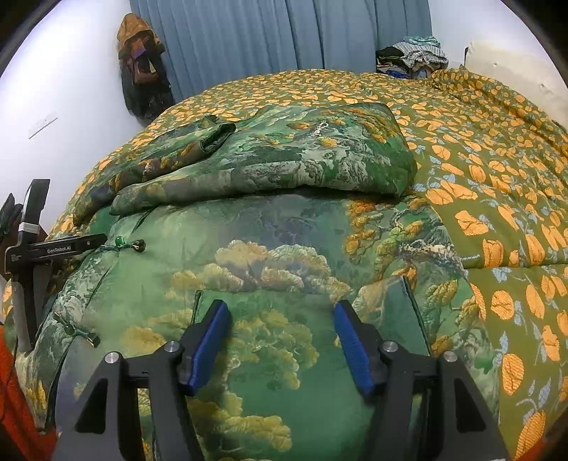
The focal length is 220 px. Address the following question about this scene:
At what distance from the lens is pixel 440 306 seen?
3.55 inches

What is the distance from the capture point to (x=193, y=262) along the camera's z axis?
0.451 ft

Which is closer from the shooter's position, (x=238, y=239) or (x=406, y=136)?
(x=238, y=239)

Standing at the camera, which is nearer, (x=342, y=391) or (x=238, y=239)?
(x=342, y=391)

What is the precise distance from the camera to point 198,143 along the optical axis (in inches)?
9.41

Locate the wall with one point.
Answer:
[109,74]

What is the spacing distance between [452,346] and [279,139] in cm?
23.2

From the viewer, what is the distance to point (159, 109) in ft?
5.688

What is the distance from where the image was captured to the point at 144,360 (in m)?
0.062

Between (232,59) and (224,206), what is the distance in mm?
2451

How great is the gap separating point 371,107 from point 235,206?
0.227 m

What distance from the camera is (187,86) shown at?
1.891 m

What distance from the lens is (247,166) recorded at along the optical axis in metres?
0.182

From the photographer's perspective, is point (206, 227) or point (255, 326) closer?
point (255, 326)

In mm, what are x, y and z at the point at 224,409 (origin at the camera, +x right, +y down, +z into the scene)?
(-25, 73, 74)

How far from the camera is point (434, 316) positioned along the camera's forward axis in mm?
88

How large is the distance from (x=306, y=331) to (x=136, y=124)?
2719mm

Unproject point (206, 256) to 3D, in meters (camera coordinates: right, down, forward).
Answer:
(-0.049, 0.008, 0.139)
